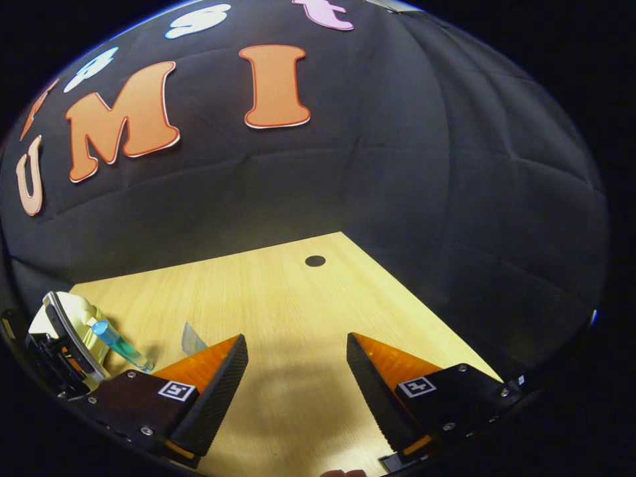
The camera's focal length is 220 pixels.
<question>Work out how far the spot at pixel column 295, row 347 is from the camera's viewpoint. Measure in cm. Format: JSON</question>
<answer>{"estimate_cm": 31.0}</answer>
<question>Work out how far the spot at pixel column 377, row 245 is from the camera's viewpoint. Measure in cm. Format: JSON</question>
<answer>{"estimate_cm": 72.4}</answer>
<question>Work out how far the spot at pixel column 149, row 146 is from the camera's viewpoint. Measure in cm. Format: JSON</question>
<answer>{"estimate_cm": 33.9}</answer>
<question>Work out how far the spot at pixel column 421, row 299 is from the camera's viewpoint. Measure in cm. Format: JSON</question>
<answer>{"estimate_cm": 74.7}</answer>
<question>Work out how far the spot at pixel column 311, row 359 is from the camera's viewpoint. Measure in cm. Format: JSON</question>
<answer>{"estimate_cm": 28.7}</answer>
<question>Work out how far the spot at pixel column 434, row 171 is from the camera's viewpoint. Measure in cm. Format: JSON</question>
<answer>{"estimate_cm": 54.5}</answer>
